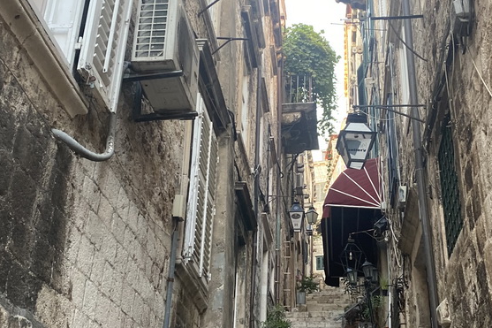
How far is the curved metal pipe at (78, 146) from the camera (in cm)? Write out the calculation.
Opposite edges: (51, 131), (115, 131)
Real size ≈ 37.4 cm
Size in pixels = 115 - 51 = 64 px
Focal length ≈ 650 px
Distance = focal length × real size / size in pixels = 650 × 37.4 / 64 = 379.8 cm
